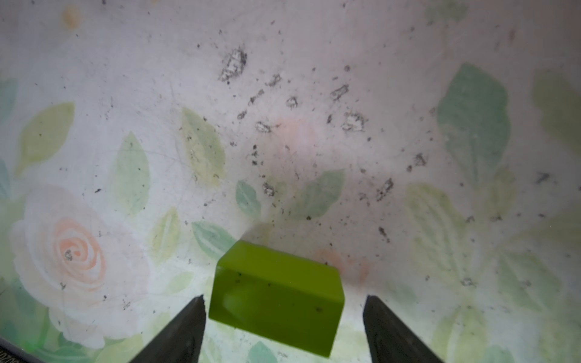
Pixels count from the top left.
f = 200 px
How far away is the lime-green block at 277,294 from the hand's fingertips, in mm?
6 mm.

